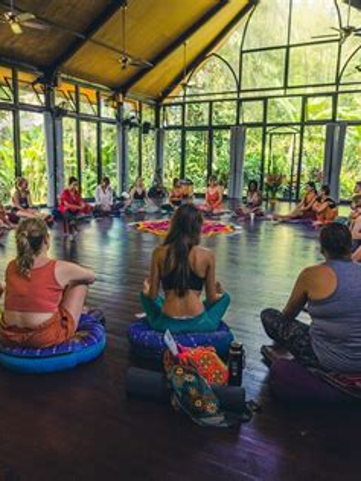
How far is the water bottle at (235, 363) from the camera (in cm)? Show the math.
Opposite edges: (235, 341), (235, 386)
Actual span ≈ 23.6 cm
Span in the image = 386 − 341 = 45 px
Focal length ≈ 420 px
Distance = focal length × actual span / span in the image = 420 × 23.6 / 45 = 220.3 cm
